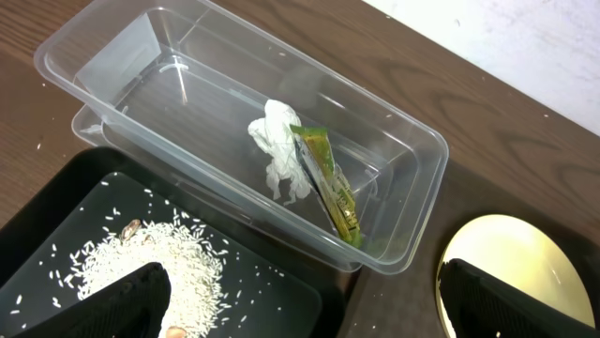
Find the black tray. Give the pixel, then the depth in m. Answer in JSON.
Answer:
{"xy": [272, 300], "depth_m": 0.289}

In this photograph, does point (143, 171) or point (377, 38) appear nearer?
point (143, 171)

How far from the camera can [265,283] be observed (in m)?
0.294

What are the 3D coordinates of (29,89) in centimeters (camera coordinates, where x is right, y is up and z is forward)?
(-28.7, 8.4, 31.7)

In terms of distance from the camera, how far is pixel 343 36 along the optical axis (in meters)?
0.436

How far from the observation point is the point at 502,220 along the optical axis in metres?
0.360

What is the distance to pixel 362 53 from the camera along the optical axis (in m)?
0.431

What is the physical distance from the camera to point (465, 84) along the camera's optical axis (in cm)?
45.0

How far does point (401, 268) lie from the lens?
0.715ft

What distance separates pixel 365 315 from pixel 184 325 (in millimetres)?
171

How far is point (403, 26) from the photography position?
46.8 cm

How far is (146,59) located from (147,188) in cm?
14.2

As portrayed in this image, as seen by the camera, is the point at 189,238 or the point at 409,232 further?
the point at 189,238

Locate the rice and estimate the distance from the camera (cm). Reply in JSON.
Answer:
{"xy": [150, 253], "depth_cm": 28.2}

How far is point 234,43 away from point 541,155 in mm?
440

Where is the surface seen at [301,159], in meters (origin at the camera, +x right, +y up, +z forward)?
(-0.001, 0.011, 0.305)

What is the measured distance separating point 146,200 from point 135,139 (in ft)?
0.200

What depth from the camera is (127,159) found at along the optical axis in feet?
0.958

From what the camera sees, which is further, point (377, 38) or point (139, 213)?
point (377, 38)
